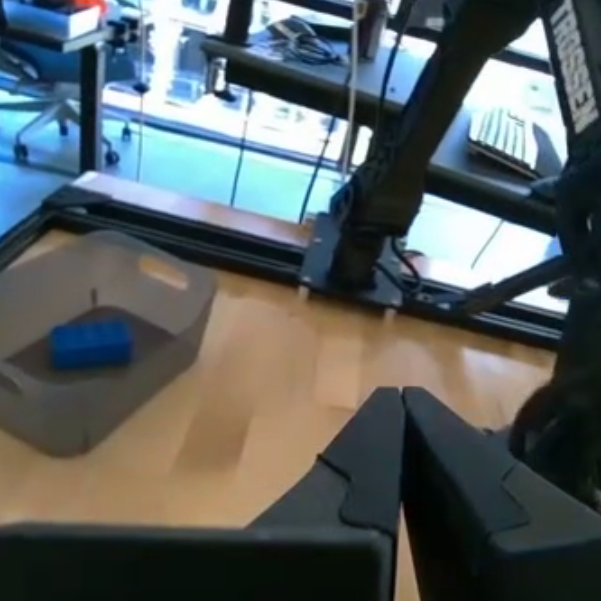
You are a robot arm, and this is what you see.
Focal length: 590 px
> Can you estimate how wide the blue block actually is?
42 millimeters
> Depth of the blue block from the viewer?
522 millimeters
